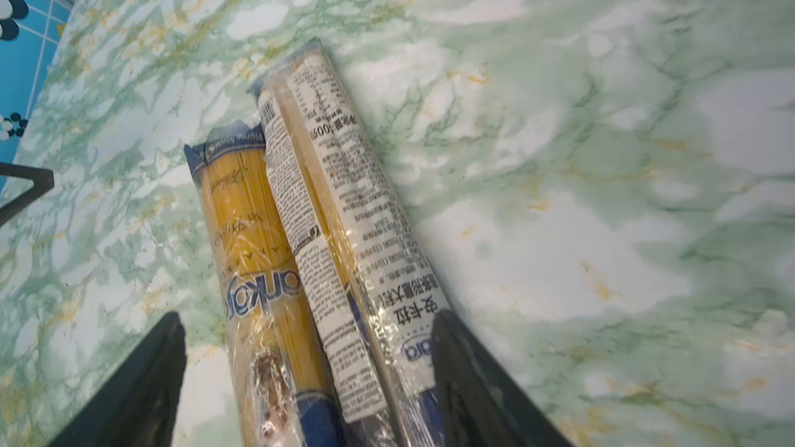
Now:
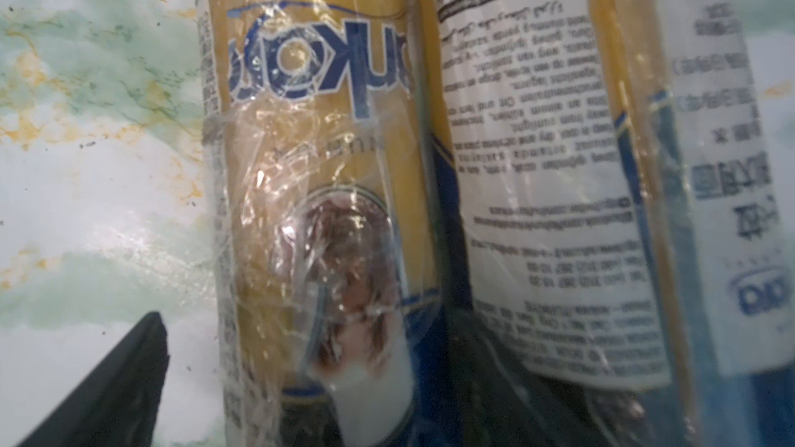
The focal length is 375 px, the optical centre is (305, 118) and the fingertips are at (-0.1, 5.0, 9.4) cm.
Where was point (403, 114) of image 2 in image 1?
[285, 308]
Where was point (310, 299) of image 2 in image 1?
[258, 404]
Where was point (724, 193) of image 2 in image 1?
[387, 306]
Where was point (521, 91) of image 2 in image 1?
[312, 285]
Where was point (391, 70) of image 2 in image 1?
[278, 289]
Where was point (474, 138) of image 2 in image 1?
[311, 309]
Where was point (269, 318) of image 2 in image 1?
[248, 419]
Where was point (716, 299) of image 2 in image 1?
[396, 357]
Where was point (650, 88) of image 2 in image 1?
[353, 269]
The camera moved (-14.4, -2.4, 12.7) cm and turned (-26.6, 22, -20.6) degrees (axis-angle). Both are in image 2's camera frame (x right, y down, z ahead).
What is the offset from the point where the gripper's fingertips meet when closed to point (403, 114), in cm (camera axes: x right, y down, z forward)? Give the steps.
Same point in image 1: (285, 308)
Lens distortion: small
Without the rotation = (285, 308) rotated by (26.6, -22, 20.6) degrees = (103, 86)
Parallax in x = 103 - 403 = -300 px
Pixels from centre = 103 - 305 = -202 px
Depth = (focal length * move right - pixels from centre * move ahead) / parallax = (375 * (-14.4) - (-202) * 12.7) / (-300) = (-5400 - (-2565.4)) / (-300) = -2834.6 / (-300) = 9.4 cm
Right of the camera = (x - centre x) * depth / focal length = (403 - 305) * 9.4 / 375 = 2.5 cm
Down from the camera = (y - centre y) * depth / focal length = (114 - 118) * 9.4 / 375 = -0.1 cm
Offset = (right, down, depth) - fingertips = (2.5, -0.1, 9.4) - (-0.1, 5.0, 9.4) = (2.6, -5.1, 0.0) cm
If I closed now, would that point be between the fingertips? no
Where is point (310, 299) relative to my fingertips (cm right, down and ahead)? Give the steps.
Same point in image 1: (258, 404)
Lens distortion: small
Without the rotation = (258, 404) rotated by (26.6, -22, 20.6) degrees = (54, 158)
Parallax in x = 54 - 310 = -256 px
Pixels from centre = 54 - 305 = -251 px
Depth = (focal length * move right - pixels from centre * move ahead) / parallax = (375 * (-14.4) - (-251) * 12.7) / (-256) = (-5400 - (-3187.7)) / (-256) = -2212.3 / (-256) = 8.6 cm
Right of the camera: about 0.1 cm
Down from the camera: about 3.9 cm
Offset = (right, down, depth) - fingertips = (0.1, 3.9, 8.6) - (-0.1, 5.0, 9.4) = (0.2, -1.1, -0.8) cm
If I closed now, would that point be between the fingertips? maybe
